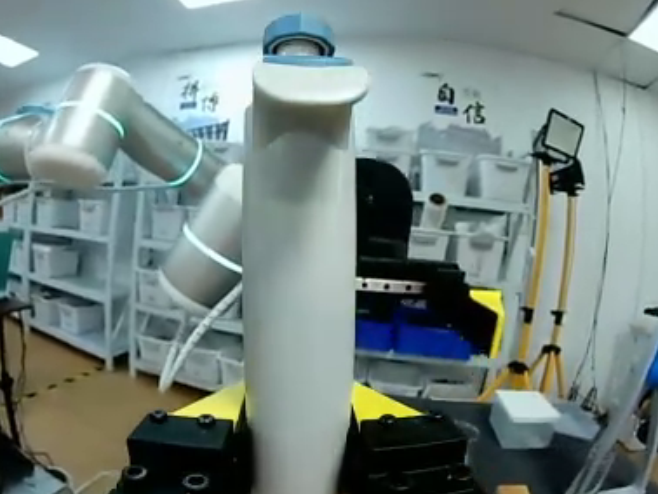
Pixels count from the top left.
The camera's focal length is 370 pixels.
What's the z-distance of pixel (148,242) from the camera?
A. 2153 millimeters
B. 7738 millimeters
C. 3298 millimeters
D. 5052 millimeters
A.

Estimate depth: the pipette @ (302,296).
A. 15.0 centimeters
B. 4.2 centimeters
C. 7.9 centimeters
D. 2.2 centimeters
C.

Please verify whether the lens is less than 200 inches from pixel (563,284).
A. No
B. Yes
B.

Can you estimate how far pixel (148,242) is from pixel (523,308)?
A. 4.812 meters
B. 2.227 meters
B.

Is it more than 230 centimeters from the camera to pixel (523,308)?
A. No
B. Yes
A.

